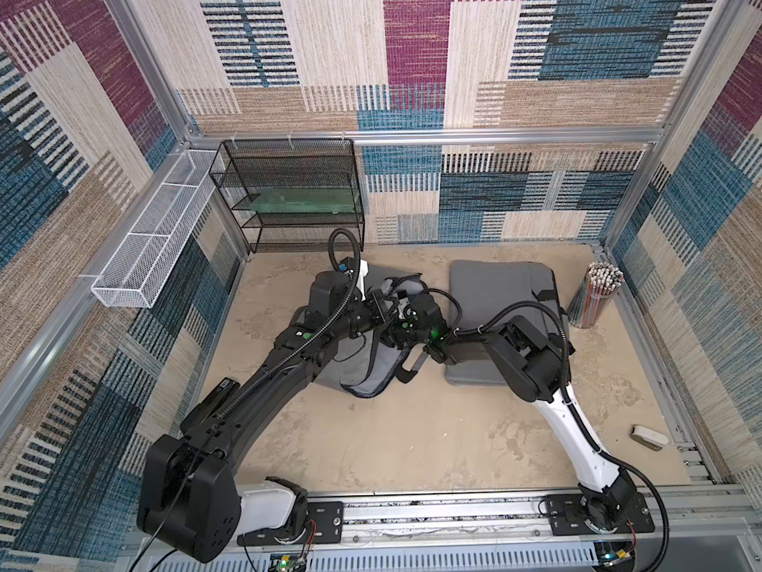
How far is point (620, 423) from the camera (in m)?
0.875
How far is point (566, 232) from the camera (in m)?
1.253
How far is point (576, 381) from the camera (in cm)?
94.3
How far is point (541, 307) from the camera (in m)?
0.614
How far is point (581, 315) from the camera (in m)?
1.005
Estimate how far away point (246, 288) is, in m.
1.145
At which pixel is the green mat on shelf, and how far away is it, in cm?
(269, 200), 100.4 cm
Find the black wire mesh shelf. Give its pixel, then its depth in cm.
(281, 191), 103.3 cm
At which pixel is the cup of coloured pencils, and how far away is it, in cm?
(602, 280), 89.9 cm
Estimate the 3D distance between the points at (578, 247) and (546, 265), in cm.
17.2
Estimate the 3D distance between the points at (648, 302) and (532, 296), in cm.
34.2
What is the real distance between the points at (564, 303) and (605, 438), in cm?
36.8
